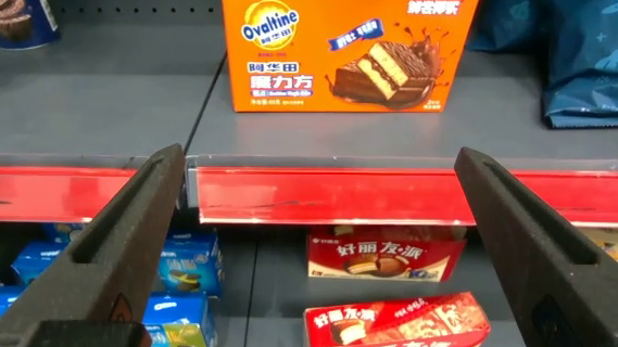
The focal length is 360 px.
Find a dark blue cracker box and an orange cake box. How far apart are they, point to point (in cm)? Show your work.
Dark blue cracker box: pixel (39, 254), depth: about 52.3 cm
Orange cake box: pixel (345, 41), depth: about 25.0 cm
Gap across the image: about 47.3 cm
Depth gap = 52.3 - 25.0 = 27.3 cm
Distance = sqrt(gap across the image^2 + depth gap^2) = sqrt(47.3^2 + 27.3^2) = 54.6 cm
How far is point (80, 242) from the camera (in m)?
0.077
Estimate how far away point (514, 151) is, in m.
0.248
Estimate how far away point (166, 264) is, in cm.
53.6
